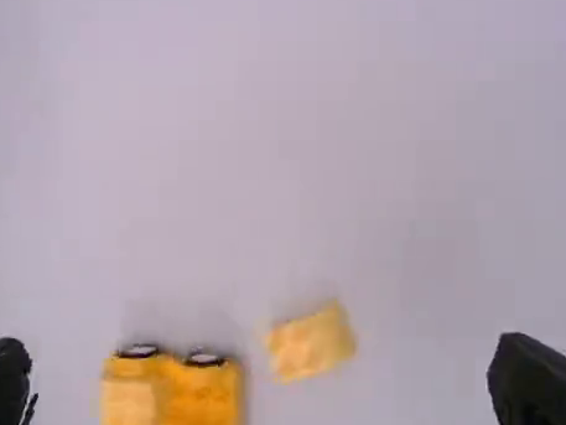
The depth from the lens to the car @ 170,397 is 307 mm.
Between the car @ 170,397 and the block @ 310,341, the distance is 96 mm.
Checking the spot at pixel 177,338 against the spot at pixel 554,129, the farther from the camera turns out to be the spot at pixel 177,338.
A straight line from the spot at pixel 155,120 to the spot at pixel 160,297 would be 125 mm long.
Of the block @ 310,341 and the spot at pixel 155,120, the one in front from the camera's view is the block @ 310,341.
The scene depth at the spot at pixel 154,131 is 340 mm.
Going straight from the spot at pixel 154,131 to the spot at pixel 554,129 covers 251 mm.
